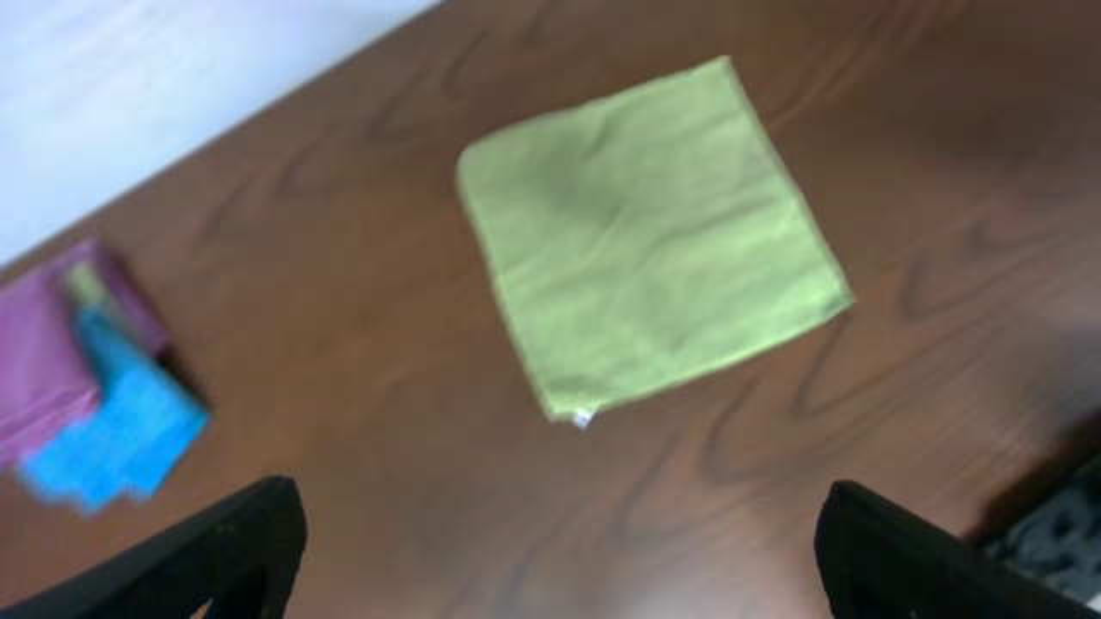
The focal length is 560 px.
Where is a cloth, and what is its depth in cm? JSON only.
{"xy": [663, 267], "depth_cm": 53.5}
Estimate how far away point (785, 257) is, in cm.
52.9
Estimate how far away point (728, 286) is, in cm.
52.6
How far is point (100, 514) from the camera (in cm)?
51.7
